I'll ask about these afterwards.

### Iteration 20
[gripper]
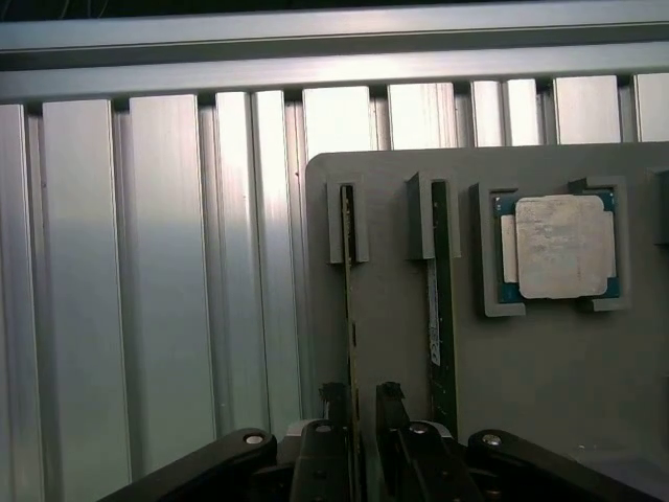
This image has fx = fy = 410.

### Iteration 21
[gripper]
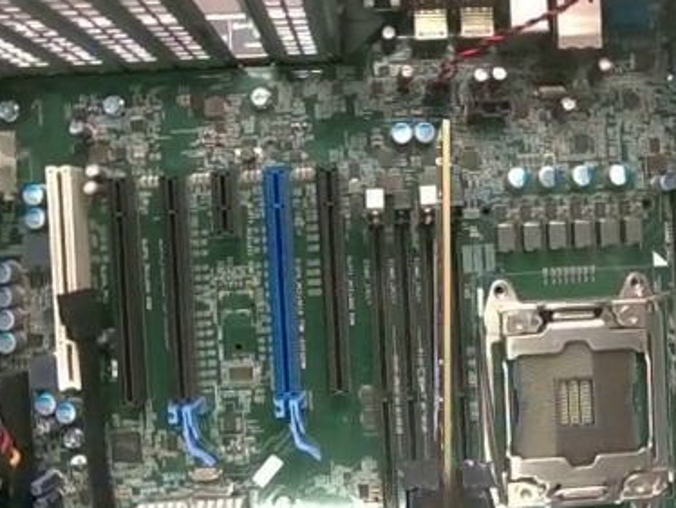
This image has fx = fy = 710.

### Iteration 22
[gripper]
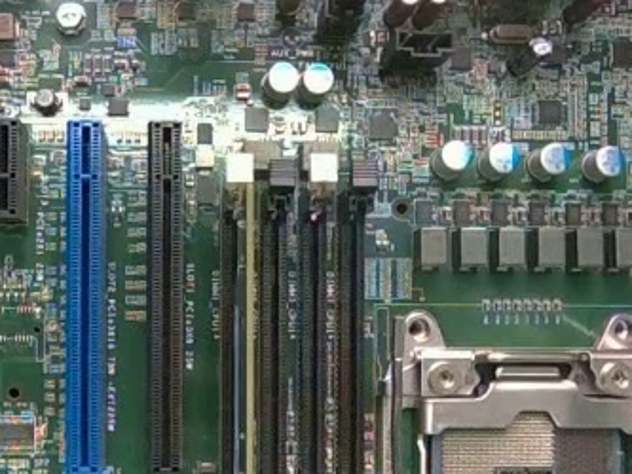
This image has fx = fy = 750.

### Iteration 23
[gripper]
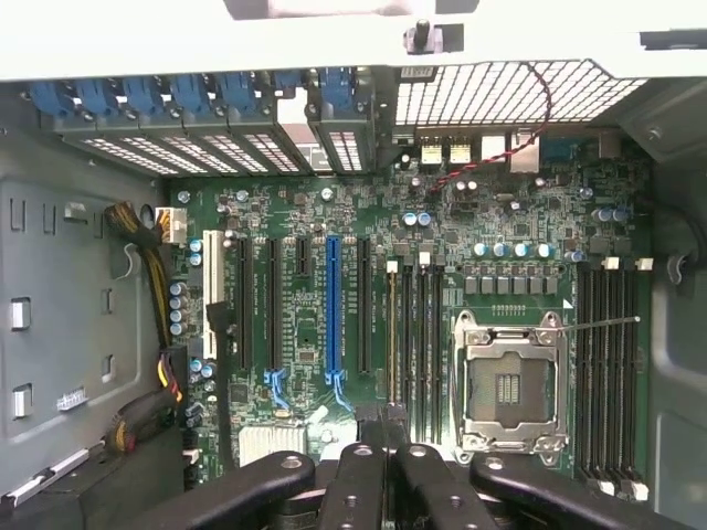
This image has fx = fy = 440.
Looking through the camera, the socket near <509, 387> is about 287 mm away.
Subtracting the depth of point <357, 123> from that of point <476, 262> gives 102 mm.
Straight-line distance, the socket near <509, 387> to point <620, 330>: 80 mm.
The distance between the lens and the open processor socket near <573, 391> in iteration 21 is 283 mm.
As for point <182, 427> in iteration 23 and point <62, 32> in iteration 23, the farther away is point <182, 427> in iteration 23.
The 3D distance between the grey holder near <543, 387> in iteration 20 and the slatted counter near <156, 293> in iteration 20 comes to 181 mm.
